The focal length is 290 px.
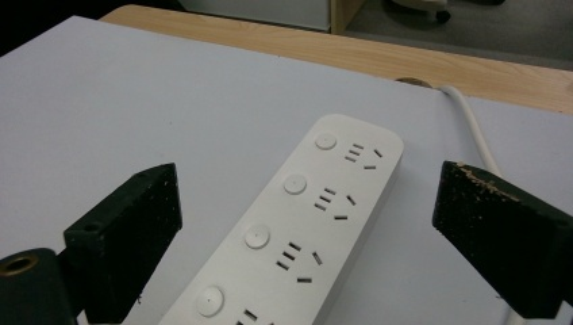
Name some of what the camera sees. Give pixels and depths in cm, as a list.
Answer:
- power strip (297,229): 17.6 cm

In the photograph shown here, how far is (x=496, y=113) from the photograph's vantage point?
10.19 inches

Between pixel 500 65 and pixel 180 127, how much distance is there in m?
0.363

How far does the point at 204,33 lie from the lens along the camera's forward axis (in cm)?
46.8

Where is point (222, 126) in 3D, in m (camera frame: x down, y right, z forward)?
(-0.035, -0.062, 0.288)

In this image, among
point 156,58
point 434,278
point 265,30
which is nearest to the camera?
point 434,278

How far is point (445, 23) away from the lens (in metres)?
1.574

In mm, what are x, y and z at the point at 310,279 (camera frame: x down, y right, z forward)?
(63, 13, 158)

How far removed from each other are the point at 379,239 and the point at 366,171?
0.047m

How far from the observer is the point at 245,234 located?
0.581ft

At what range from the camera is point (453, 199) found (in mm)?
88

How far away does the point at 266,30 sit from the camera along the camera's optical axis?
0.452 metres

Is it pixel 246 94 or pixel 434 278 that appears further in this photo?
pixel 246 94

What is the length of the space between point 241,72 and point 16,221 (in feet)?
0.826

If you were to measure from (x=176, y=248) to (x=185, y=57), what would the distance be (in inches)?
10.48

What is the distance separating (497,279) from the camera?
75 millimetres

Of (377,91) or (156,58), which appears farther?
(156,58)

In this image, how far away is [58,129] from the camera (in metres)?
0.316
